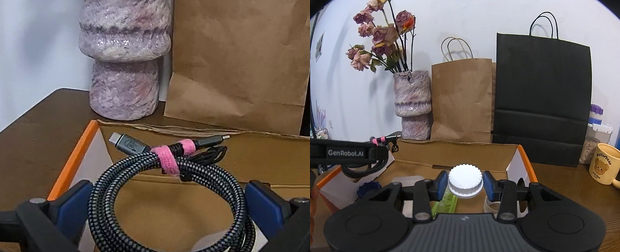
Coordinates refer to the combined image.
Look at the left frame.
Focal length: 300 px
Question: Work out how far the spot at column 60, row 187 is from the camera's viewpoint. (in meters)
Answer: I'd say 0.21 m.

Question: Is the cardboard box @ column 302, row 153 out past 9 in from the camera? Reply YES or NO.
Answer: YES

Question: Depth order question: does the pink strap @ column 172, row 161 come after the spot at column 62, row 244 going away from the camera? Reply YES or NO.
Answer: YES

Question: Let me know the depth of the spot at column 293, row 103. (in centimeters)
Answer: It's 41 cm away.

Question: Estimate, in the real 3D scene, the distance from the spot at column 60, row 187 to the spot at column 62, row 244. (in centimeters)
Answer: Best guess: 14 cm.

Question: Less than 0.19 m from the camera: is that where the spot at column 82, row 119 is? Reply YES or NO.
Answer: NO

